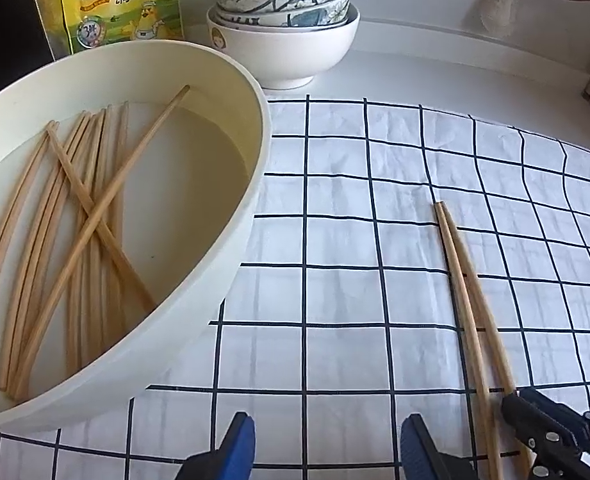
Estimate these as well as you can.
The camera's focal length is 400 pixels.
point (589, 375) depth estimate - 0.199 meters.
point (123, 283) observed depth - 0.200 meters.
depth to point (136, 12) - 0.341 meters.
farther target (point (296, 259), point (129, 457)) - Point (296, 259).
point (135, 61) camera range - 0.278 meters.
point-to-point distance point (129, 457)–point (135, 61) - 0.283 meters.
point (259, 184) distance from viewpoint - 0.170 meters.
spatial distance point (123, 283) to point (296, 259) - 0.105 meters.
